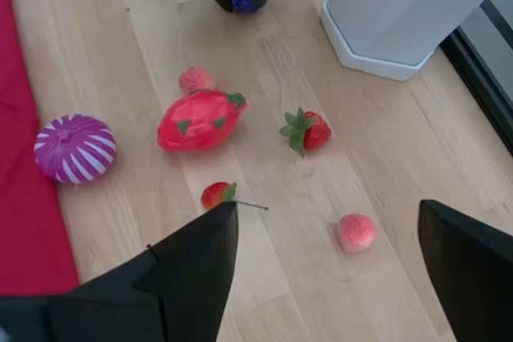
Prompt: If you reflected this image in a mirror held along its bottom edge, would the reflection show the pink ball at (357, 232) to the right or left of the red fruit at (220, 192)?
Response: right

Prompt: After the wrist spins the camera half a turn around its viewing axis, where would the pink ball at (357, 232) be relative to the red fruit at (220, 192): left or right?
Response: left

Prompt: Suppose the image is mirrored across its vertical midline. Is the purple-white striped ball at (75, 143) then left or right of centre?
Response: right

